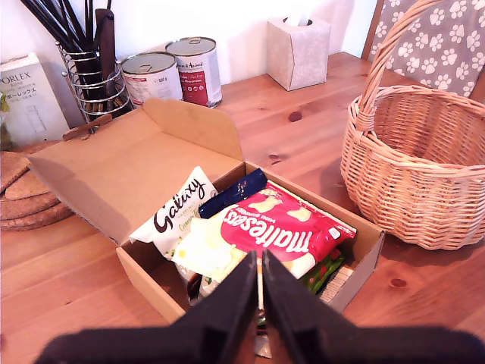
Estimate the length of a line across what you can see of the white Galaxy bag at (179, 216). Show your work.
Physical size ~ 9.6 cm
Edges: (154, 244), (211, 183)
Size in pixels = sqrt((211 - 154)**2 + (244 - 183)**2) = 83 px
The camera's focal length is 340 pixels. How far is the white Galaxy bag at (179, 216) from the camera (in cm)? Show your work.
Depth = focal length * physical size / size in pixels = 340 * 9.6 / 83 = 39.3 cm
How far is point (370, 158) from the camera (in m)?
0.388
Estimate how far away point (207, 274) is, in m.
0.317
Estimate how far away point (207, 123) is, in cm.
46.1
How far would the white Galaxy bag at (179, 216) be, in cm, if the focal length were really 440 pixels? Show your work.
Depth = focal length * physical size / size in pixels = 440 * 9.6 / 83 = 50.9 cm
